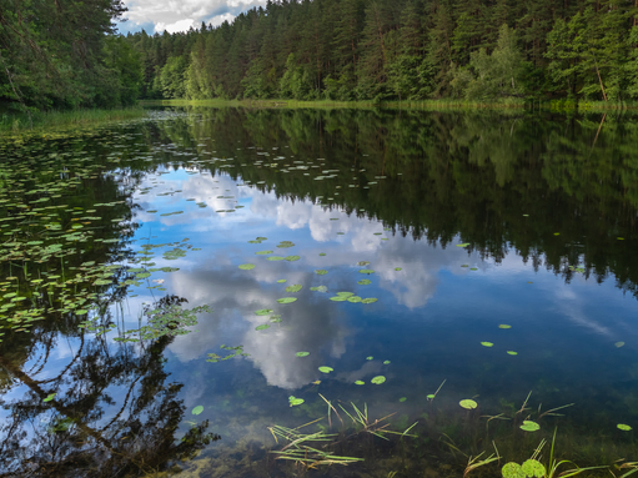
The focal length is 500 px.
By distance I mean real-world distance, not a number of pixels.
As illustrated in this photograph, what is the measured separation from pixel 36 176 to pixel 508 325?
14413 millimetres

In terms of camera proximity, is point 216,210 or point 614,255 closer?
point 614,255

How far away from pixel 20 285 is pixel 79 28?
4.78 meters

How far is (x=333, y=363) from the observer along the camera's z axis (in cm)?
462

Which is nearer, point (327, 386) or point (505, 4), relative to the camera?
point (327, 386)

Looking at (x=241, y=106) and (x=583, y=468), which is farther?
(x=241, y=106)

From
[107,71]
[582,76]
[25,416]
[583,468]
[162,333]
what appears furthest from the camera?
[582,76]

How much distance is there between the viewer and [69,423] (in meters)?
3.96

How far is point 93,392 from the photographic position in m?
4.37

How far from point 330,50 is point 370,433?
76.5 meters

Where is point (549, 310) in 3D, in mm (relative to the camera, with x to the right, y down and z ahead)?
(2662, 802, 5475)

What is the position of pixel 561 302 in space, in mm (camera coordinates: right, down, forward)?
(2888, 743, 5646)

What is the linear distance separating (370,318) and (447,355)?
43.9 inches

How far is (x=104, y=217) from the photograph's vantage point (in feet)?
34.4

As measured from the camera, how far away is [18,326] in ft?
18.4

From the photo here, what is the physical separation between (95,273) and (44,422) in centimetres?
351

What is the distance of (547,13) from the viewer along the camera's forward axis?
46.6 metres

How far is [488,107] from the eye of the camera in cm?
4772

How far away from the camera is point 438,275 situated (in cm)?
672

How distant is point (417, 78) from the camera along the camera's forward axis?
58.4 metres

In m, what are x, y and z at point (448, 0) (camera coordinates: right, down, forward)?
(15.53, -28.21, 55.56)

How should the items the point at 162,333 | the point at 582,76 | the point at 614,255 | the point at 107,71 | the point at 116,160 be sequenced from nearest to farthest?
1. the point at 162,333
2. the point at 614,255
3. the point at 107,71
4. the point at 116,160
5. the point at 582,76

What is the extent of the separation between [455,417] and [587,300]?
301 cm
